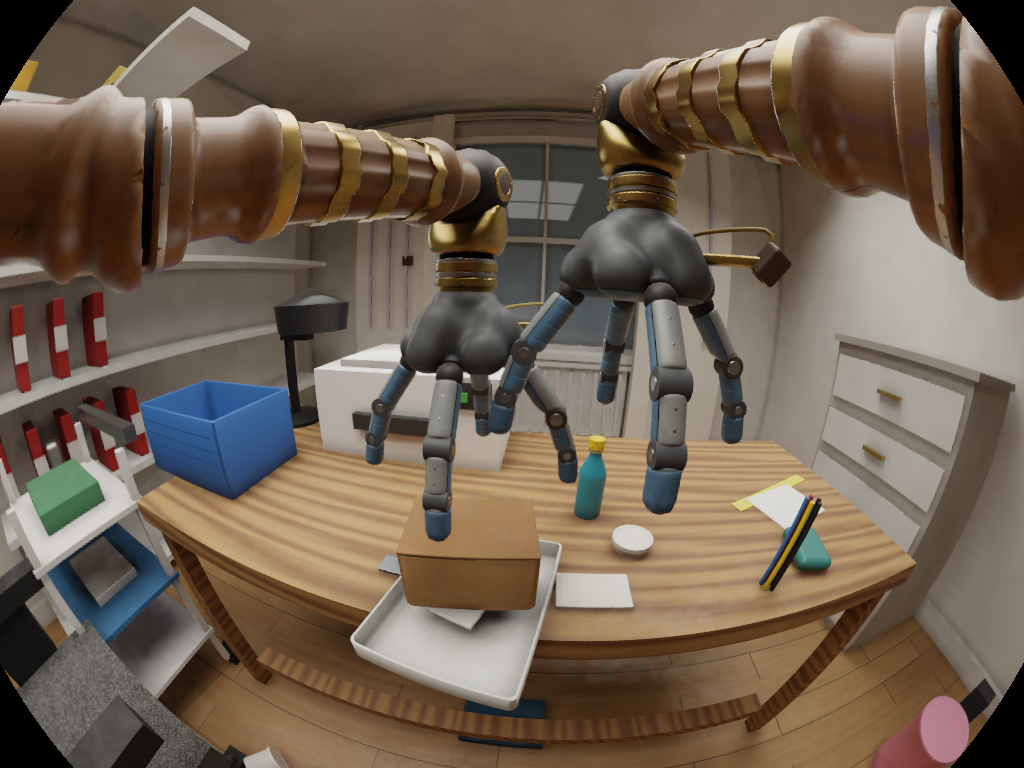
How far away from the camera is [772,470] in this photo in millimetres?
770

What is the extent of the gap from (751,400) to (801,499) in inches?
91.21

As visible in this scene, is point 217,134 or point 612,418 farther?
point 612,418

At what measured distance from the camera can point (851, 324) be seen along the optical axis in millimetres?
1448

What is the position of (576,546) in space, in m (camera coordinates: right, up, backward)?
(0.109, -0.275, -0.546)

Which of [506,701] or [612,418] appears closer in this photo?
[506,701]

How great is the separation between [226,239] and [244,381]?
94.4 centimetres

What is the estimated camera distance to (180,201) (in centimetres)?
7.5

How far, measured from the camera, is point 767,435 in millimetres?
2408

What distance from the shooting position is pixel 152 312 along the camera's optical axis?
109.4 centimetres

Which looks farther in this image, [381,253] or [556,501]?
[381,253]

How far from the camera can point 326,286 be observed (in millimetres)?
2612

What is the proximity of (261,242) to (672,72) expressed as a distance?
8.689ft

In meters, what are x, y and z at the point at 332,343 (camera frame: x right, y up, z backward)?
(-1.538, 0.347, -2.730)

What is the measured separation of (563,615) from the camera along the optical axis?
399 millimetres

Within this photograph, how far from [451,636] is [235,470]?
563mm

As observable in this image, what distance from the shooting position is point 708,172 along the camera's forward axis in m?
1.915

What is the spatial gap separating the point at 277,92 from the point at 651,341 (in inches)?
113.26

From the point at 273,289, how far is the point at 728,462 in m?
2.806

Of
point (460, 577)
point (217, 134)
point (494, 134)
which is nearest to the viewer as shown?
point (217, 134)

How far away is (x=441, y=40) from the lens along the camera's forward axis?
1.260 metres

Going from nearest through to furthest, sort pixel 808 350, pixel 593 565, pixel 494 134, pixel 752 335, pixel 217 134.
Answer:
pixel 217 134, pixel 593 565, pixel 808 350, pixel 494 134, pixel 752 335

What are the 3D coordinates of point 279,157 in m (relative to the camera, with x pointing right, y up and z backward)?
(-0.101, 0.098, -0.106)
